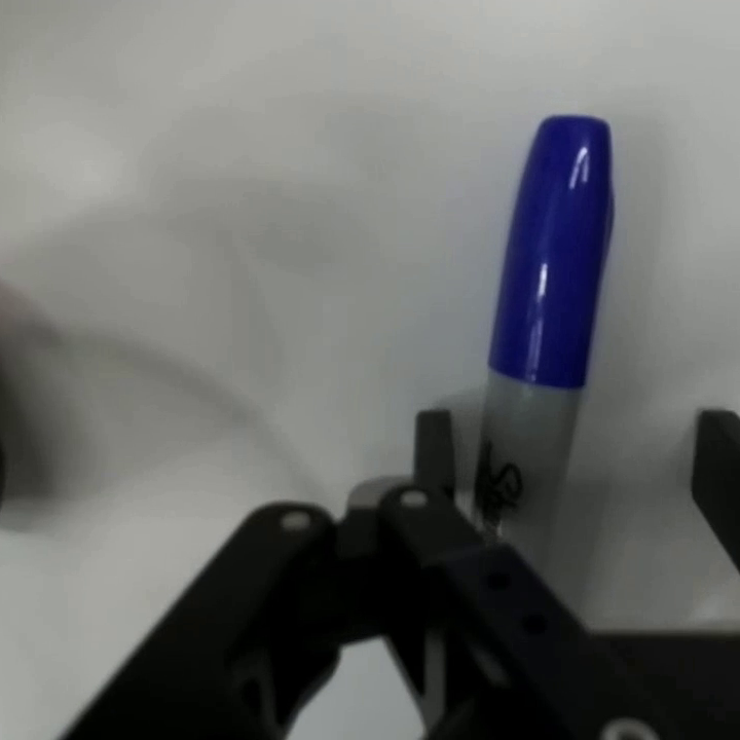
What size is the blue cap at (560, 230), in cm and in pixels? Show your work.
Real size ≈ 4.8 cm
Opposite edges: (534, 382), (580, 116)
Size in the image = √((580 - 534)² + (382 - 116)²) = 270 px
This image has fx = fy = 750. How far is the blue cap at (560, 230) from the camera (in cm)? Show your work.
Distance = focal length × real size / size in the image = 750 × 4.8 / 270 = 13.3 cm
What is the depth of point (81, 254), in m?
0.151
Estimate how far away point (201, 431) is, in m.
0.160
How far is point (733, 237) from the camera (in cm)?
15.2
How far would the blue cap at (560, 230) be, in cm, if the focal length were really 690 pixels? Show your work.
Distance = focal length × real size / size in the image = 690 × 4.8 / 270 = 12.3 cm
